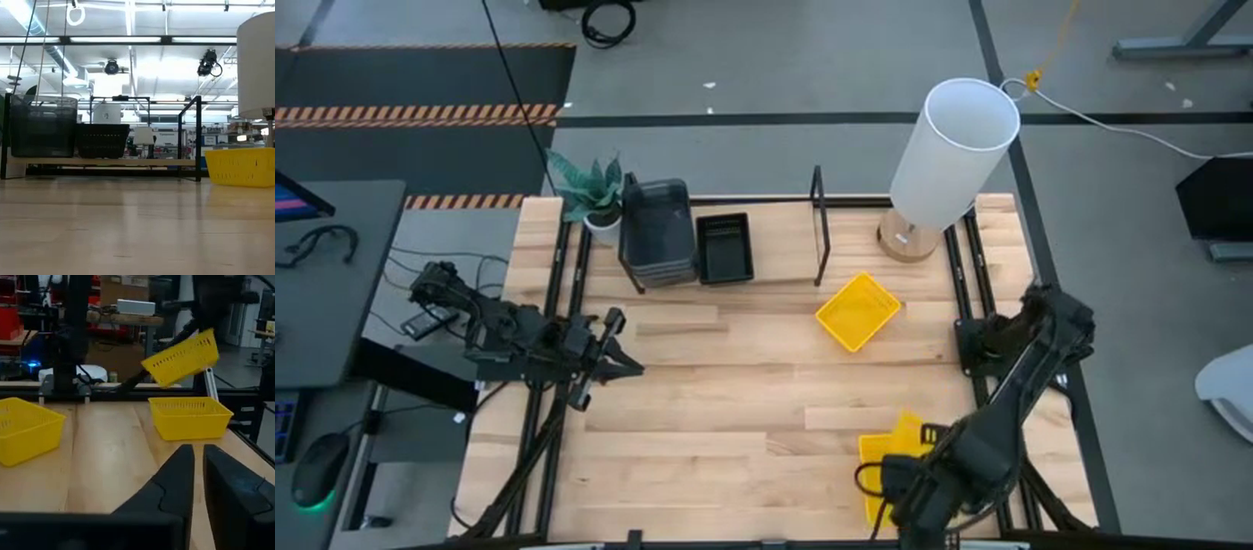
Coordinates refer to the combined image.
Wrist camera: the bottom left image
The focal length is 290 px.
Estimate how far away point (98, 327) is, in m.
2.67
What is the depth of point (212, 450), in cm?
9.9
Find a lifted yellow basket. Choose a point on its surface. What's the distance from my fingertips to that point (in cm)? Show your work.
Where the fingertips would meet: at (202, 459), depth ≈ 11.0 cm
Lifted yellow basket: at (181, 359), depth ≈ 60.9 cm
Forward = object depth - fingertip depth = 60.9 - 11.0 = 49.9 cm
Right of the fingertips ≈ 0.2 cm
Down from the fingertips ≈ -12.4 cm
Distance = sqrt(forward^2 + right^2 + down^2) = sqrt(49.9^2 + 0.2^2 + (-12.4)^2) = 51.4 cm
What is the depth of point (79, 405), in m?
0.71
